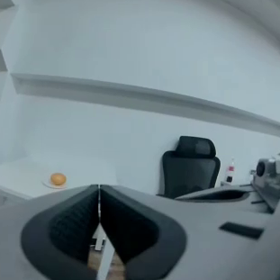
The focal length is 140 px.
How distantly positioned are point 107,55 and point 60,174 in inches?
36.68

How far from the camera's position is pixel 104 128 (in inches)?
43.17

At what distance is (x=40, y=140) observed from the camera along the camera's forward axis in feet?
3.159

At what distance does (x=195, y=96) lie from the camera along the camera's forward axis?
111.6cm

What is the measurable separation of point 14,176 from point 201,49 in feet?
5.791

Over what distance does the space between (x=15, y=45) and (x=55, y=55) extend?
0.422m

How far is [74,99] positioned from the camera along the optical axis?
3.330ft

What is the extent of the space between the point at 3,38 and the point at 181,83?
153.6 cm

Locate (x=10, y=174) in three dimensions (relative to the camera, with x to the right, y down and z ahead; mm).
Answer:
(-706, 235, 543)

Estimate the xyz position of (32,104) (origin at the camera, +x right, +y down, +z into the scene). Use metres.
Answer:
(-0.932, -0.302, 0.920)

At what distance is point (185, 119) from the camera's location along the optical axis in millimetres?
1278

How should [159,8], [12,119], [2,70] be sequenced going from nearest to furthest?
[2,70] → [12,119] → [159,8]

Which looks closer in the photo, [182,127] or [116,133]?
[116,133]

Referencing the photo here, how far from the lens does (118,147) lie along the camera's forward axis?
113.9 cm

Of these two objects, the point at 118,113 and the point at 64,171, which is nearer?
the point at 64,171

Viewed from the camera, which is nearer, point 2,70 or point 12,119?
point 2,70

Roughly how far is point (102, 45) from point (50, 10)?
70.9 cm

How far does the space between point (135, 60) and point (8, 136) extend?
1.317m

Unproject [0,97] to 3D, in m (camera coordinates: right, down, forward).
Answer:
(-1.108, -0.315, 0.687)

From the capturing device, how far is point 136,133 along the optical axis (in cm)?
116.8

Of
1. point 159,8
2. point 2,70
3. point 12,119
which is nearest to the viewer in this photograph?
point 2,70

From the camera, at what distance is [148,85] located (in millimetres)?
1013

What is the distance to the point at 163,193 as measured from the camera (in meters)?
1.269
